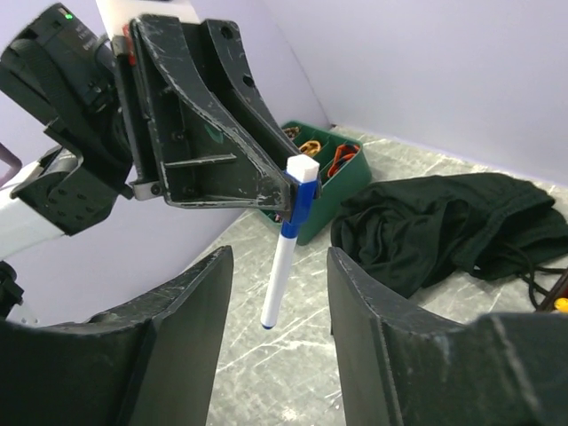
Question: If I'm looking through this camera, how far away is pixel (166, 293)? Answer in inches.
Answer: 4 in from the camera.

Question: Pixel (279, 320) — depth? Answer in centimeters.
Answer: The depth is 61 cm.

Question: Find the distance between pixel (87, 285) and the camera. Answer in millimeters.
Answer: The camera is 815 mm from pixel (87, 285).

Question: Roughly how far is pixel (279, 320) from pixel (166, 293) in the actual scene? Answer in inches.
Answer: It's about 21 in.

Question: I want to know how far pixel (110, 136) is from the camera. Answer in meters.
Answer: Somewhere near 0.26 m.

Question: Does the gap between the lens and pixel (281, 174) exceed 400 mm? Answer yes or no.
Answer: no

